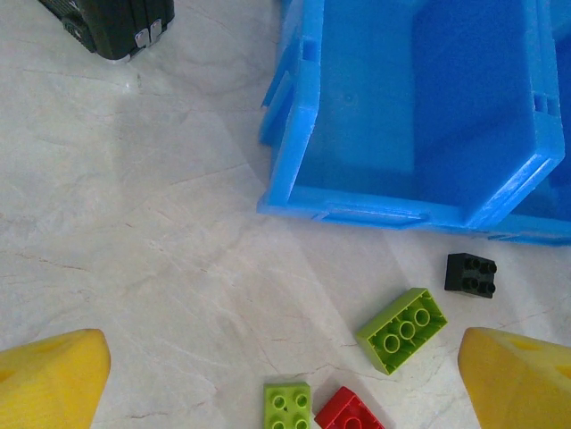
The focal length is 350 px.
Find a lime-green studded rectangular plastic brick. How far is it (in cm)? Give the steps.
Position in the image: (413, 319)
Opposite edges: (369, 357), (434, 301)
Size in pixels = √((434 − 369)² + (357 − 301)²) = 86 px
Real size ≈ 6.6 cm
Depth = focal length × real size / size in pixels = 350 × 6.6 / 86 = 26.9 cm
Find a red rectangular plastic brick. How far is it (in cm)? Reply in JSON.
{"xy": [343, 411], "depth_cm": 23.8}
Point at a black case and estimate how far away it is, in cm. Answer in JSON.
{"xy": [113, 29], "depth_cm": 21.0}
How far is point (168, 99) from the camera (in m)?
0.26
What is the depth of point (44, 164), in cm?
23.2
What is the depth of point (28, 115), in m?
0.23
